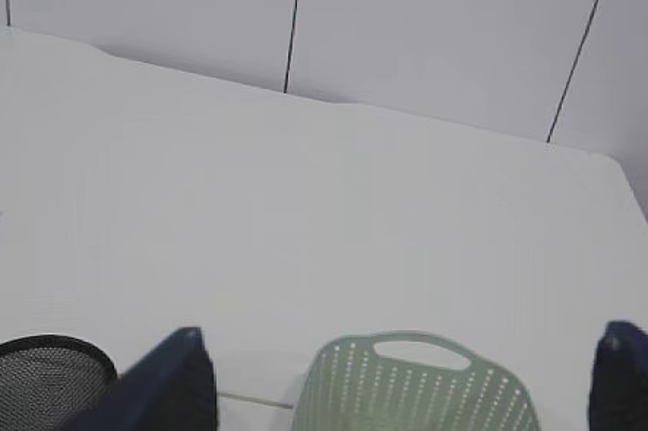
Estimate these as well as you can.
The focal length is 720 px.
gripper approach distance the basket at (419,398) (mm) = 307
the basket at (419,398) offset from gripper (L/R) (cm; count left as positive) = -2
